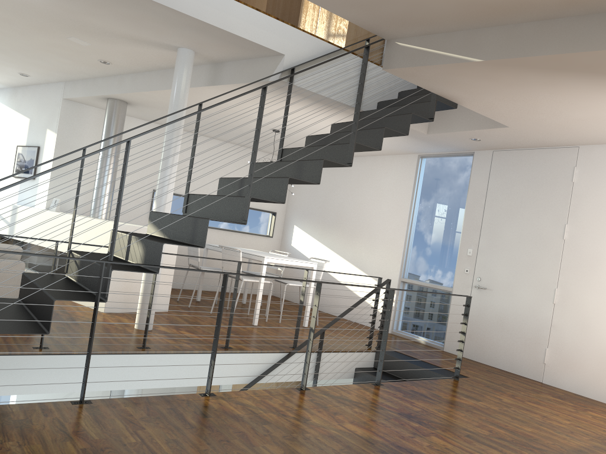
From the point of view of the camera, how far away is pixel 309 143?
4355mm

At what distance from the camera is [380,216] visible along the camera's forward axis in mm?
6710

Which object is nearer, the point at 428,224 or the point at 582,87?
the point at 582,87

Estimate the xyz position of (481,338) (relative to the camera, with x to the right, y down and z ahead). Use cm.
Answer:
(182, 100, 535)

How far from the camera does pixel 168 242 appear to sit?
2.91m

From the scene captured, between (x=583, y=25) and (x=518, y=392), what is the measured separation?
2803mm

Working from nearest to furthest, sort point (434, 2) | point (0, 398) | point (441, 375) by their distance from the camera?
point (434, 2) → point (0, 398) → point (441, 375)

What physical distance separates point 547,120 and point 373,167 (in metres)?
2.94

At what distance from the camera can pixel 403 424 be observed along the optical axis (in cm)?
300

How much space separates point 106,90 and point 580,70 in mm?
4668

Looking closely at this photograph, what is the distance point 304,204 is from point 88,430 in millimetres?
5997

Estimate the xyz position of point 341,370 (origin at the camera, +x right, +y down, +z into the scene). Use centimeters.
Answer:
(36, 121, 489)

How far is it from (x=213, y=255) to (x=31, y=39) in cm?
374

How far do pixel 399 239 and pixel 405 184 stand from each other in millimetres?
681

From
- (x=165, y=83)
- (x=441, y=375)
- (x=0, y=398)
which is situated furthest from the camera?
(x=165, y=83)

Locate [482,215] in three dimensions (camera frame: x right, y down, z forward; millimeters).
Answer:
(1884, -266, 5521)

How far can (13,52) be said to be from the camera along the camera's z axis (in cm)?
537

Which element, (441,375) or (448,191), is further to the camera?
(448,191)

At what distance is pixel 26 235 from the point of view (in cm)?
590

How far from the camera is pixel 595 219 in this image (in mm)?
4602

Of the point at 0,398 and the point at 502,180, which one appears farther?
the point at 502,180

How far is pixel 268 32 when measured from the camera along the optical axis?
13.4ft

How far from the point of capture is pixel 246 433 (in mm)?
2521
